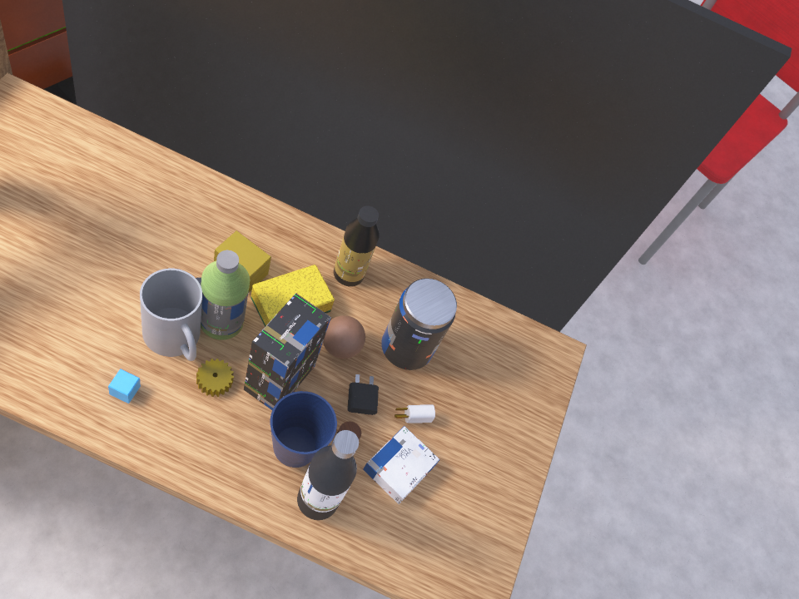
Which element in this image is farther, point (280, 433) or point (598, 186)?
point (598, 186)

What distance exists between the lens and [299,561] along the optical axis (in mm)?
1994

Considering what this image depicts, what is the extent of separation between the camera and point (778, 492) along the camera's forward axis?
2398 mm

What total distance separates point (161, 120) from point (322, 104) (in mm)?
403

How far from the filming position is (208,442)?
1194 mm

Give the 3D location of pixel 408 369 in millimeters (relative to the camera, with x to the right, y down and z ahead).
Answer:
(14, 111, 1319)

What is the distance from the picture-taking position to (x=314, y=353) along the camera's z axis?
47.75 inches

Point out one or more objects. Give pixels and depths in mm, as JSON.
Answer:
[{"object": "sponge", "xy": [284, 289], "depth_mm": 1303}, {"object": "bottle", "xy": [329, 477], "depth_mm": 1043}]

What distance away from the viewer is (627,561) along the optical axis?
86.06 inches

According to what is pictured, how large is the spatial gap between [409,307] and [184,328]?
0.317 meters

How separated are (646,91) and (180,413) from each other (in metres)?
0.826

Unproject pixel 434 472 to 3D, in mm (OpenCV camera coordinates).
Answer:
(52, 259, 1249)

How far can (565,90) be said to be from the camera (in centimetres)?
127.9

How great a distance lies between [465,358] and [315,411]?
291 millimetres

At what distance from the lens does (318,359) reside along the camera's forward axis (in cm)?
129.9

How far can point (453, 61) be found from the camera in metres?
1.315

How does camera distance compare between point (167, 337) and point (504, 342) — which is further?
point (504, 342)

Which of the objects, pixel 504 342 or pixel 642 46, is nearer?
pixel 642 46
